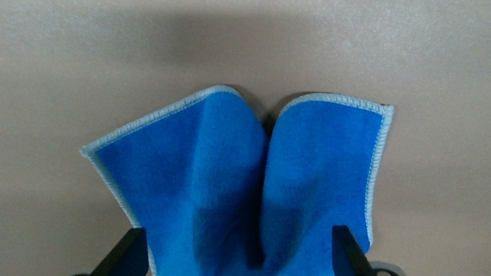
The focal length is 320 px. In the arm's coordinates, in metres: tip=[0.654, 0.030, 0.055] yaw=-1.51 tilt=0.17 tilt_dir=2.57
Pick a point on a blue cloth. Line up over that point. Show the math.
Blue cloth: pixel (237, 208)
Going straight down, the gripper lands at: (243, 219)
Error right in the picture ≈ -0.004 m
Error up in the picture ≈ 0.005 m
Picture right, in the arm's axes = (cos(yaw), sin(yaw)) = (cos(-1.51), sin(-1.51)) = (0.061, -0.998)
Picture up, in the arm's axes = (-sin(yaw), cos(yaw)) = (0.998, 0.061)
Move = error right × picture right + error up × picture up = -0.004 × (0.061, -0.998) + 0.005 × (0.998, 0.061) = (0.005, 0.004) m
Target = tip + move = (0.654, 0.030) + (0.005, 0.004) = (0.659, 0.034) m
Length of the move = √(0.005² + 0.004²) = 0.006 m
Lined up already (within 0.02 m)? 0.006 < 0.02, so yes
